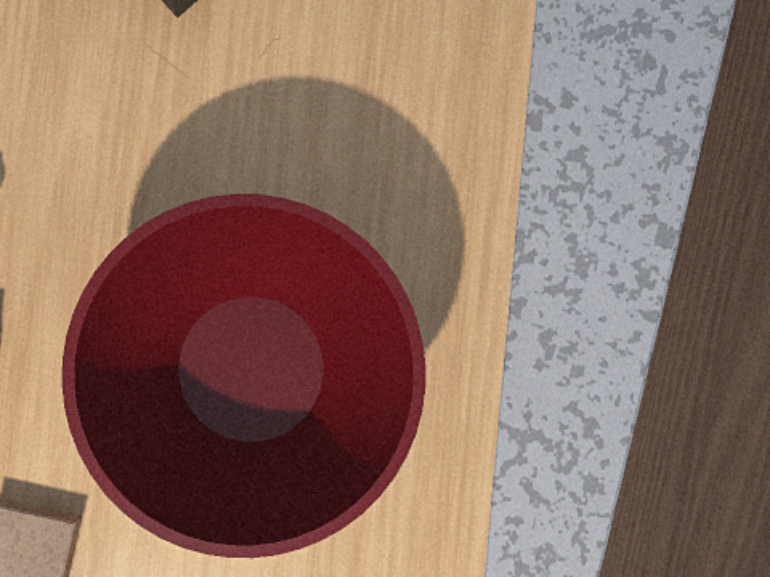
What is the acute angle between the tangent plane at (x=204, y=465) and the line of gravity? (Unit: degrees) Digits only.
33
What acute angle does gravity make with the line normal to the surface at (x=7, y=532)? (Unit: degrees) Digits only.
0
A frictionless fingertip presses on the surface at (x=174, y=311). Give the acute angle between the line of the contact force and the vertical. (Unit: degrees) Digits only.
56
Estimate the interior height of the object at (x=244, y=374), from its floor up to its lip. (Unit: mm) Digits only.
59
